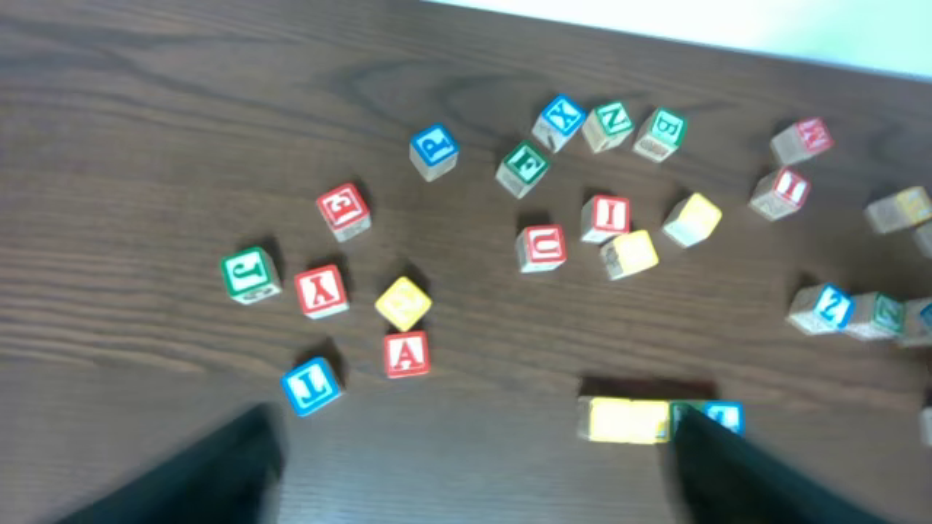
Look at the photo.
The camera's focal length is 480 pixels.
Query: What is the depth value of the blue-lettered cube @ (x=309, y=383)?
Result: roughly 32.4 centimetres
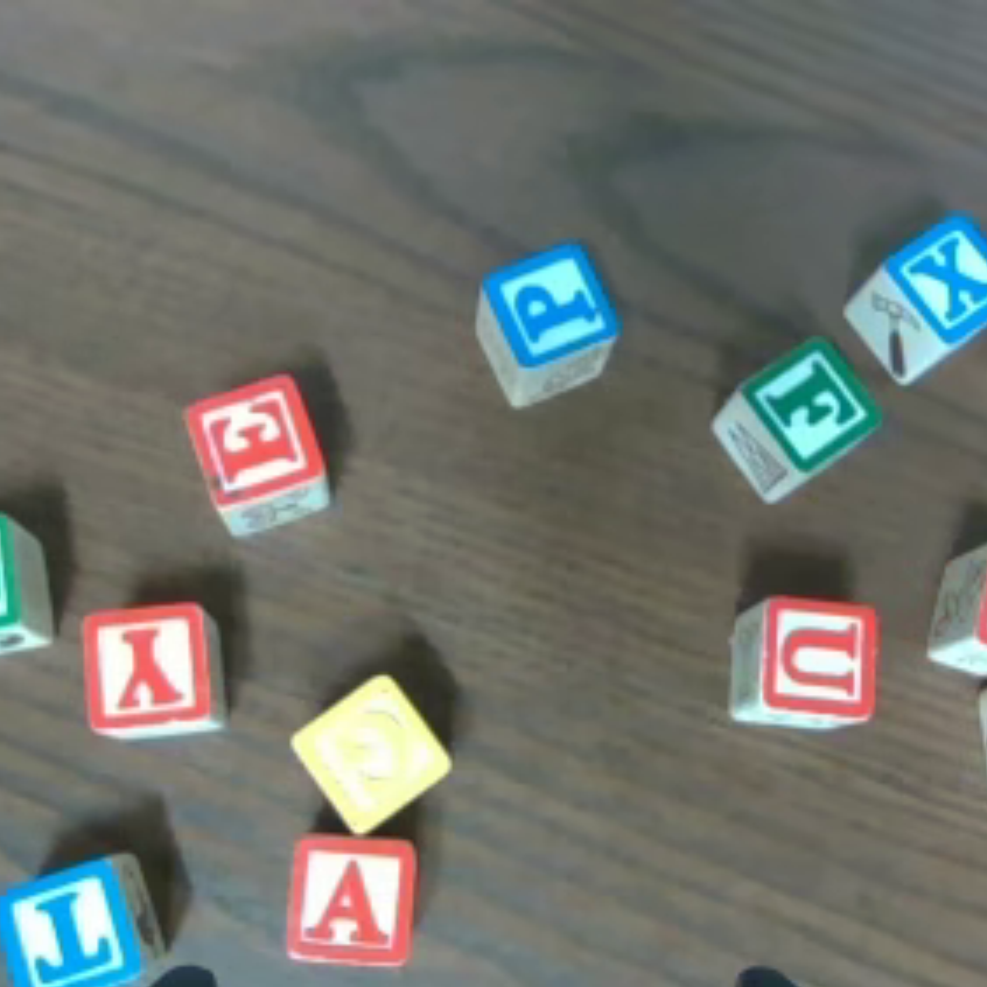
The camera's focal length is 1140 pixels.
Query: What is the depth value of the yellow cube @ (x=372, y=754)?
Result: roughly 28.5 centimetres
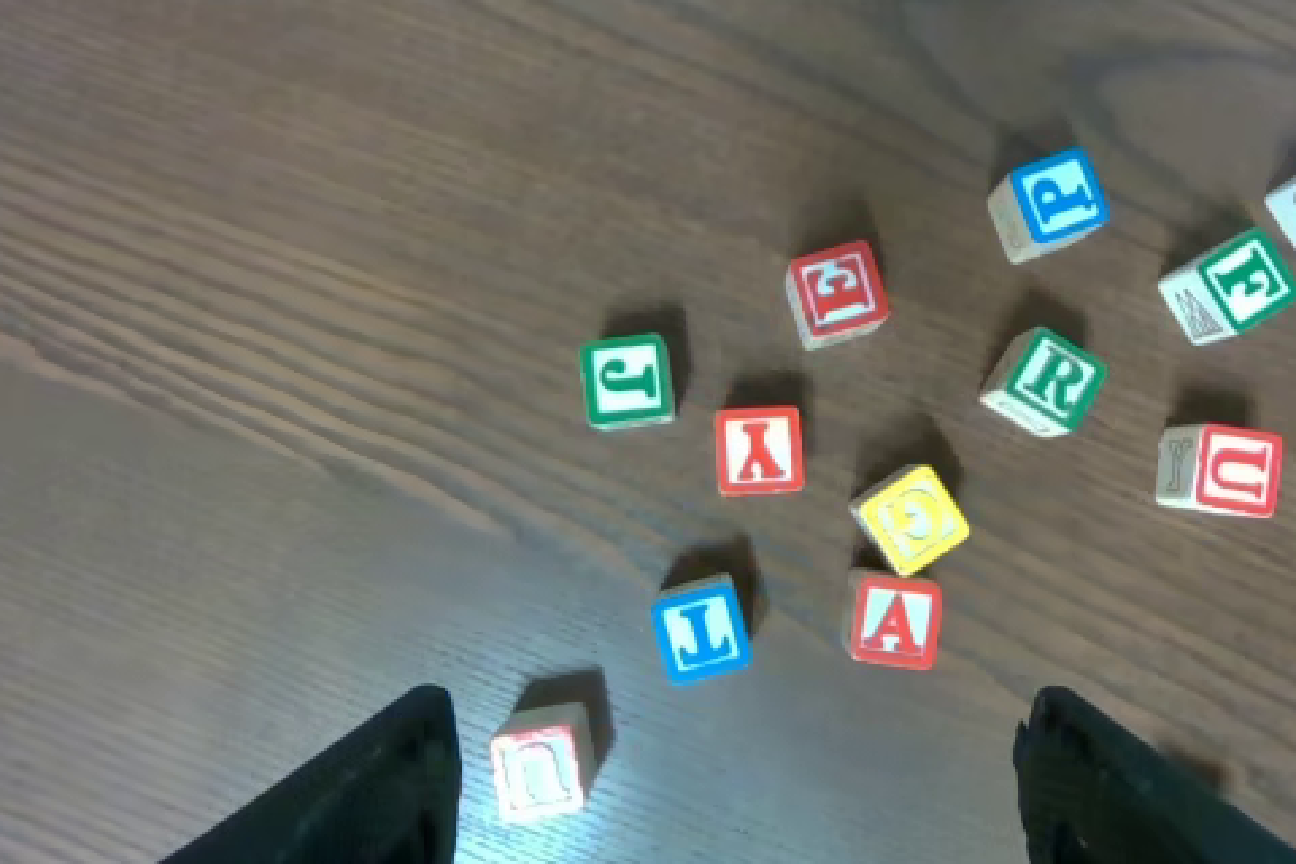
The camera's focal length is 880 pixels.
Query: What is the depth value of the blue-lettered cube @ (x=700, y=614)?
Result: roughly 30.9 centimetres
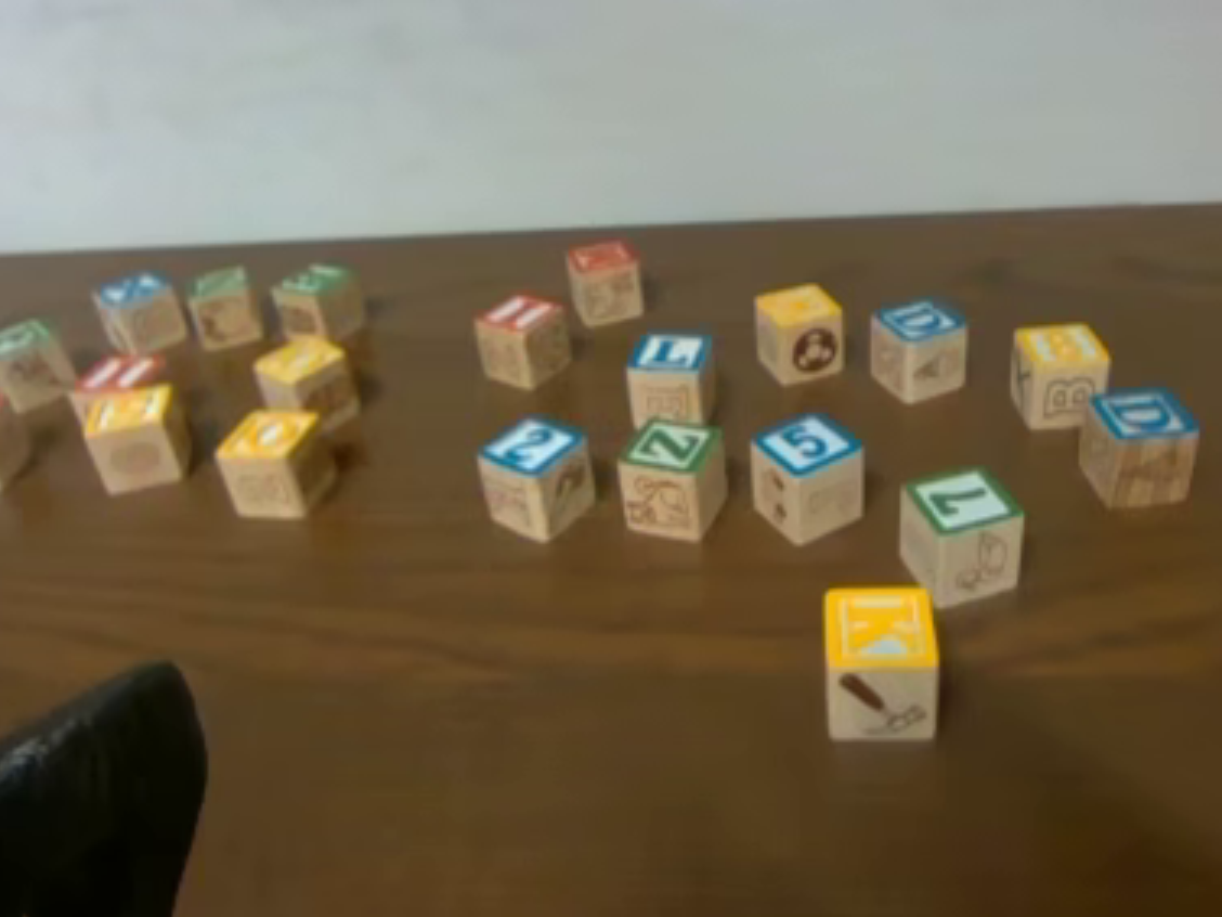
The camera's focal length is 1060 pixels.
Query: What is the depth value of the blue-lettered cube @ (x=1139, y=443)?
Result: roughly 36.4 centimetres
